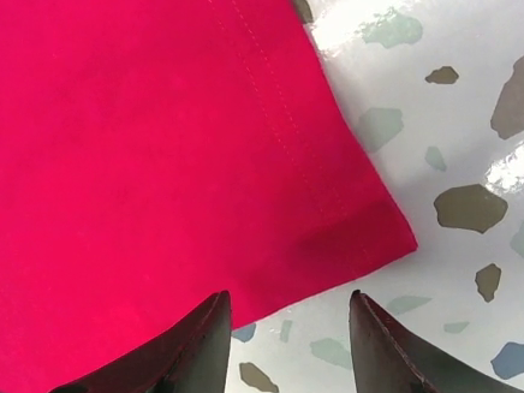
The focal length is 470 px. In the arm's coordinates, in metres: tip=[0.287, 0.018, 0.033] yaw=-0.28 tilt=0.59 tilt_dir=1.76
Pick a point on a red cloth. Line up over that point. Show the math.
Red cloth: pixel (127, 144)
Where the gripper would land: (308, 275)
Offset right in the image ≈ -0.067 m
Offset up in the image ≈ 0.044 m
Image right, in the arm's axes = (cos(yaw), sin(yaw)) = (cos(-0.28), sin(-0.28)) = (0.961, -0.276)
Image up, in the arm's axes = (-sin(yaw), cos(yaw)) = (0.276, 0.961)
Move = offset right * image right + offset up * image up = -0.067 * (0.961, -0.276) + 0.044 * (0.276, 0.961) = (-0.052, 0.061) m
Goal = tip + move = (0.287, 0.018) + (-0.052, 0.061) = (0.235, 0.079) m
Distance to move = sqrt((-0.052)^2 + 0.061^2) = 0.080 m
Already lined up (within 0.02 m)? 0.080 >= 0.02, so no
